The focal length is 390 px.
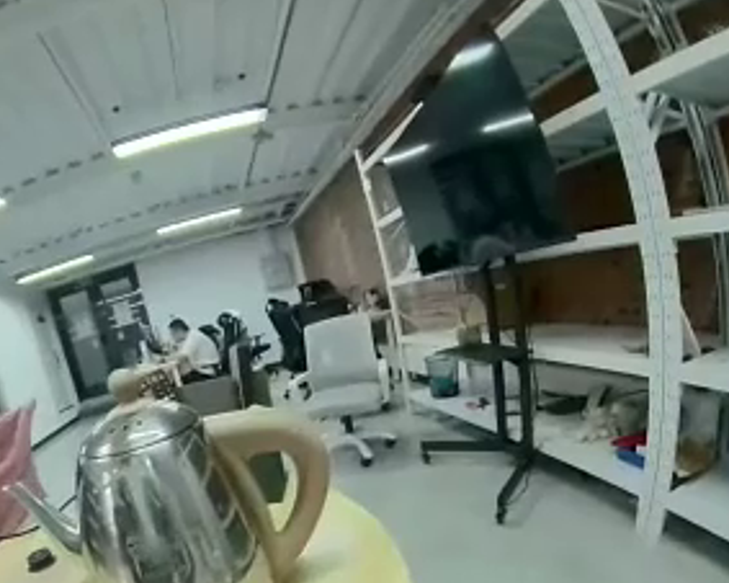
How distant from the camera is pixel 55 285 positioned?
14.126ft

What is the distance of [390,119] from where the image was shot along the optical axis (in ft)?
12.645

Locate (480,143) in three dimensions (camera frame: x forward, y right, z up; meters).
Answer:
(1.544, 0.433, 0.541)

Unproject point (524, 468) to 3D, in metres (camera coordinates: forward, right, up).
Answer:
(1.716, 0.766, -0.734)

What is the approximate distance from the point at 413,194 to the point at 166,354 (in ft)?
10.728

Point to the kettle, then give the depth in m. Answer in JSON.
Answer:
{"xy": [158, 509], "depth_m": 0.195}

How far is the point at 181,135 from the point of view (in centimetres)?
288.6

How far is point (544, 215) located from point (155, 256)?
4.904 meters

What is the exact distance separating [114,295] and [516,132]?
4.909 meters

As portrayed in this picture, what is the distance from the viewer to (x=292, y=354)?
13.581 feet

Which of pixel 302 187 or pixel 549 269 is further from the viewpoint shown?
pixel 302 187

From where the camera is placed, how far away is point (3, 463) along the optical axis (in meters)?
1.158

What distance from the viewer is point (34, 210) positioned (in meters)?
3.463

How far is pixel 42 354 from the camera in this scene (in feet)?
13.681

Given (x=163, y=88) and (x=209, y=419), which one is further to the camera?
(x=163, y=88)

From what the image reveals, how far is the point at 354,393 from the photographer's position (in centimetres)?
236.6

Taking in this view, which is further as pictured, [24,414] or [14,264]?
[14,264]

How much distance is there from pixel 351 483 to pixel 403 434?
727 millimetres
